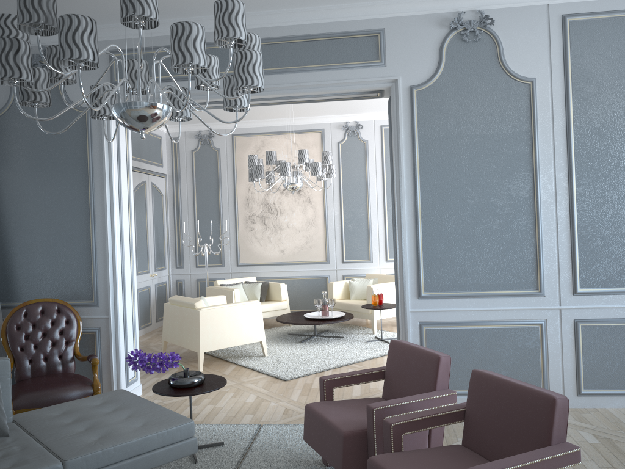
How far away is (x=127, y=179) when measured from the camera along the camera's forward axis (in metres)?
4.14

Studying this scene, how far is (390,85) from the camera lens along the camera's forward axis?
370 centimetres

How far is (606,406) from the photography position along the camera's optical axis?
3.53 m

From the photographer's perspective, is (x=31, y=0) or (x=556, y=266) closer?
(x=31, y=0)

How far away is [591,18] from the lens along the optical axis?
353cm

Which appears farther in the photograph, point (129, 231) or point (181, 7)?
point (129, 231)

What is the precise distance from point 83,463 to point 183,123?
5806mm

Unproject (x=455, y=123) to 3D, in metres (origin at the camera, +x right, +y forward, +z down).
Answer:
(0.96, 3.64, -0.69)

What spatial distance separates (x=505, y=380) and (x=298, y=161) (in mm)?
3825

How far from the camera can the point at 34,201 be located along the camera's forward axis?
3982mm

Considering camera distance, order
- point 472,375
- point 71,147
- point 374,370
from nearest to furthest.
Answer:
point 472,375 < point 374,370 < point 71,147

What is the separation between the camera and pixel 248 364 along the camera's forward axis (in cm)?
499

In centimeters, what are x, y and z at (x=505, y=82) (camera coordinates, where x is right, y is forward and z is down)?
(128, 360, -95)

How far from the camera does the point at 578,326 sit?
3.54 m

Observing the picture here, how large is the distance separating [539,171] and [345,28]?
5.32 feet

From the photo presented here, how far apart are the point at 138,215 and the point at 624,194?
5245 millimetres

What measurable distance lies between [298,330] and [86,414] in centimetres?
394

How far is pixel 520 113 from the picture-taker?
3.59 m

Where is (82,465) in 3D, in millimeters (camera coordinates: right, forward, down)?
(-929, 2189, 970)

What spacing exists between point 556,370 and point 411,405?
5.41 ft

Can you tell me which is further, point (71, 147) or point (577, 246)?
point (71, 147)

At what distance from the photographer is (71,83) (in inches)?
93.6

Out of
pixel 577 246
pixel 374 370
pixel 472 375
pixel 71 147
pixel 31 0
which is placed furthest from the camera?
pixel 71 147
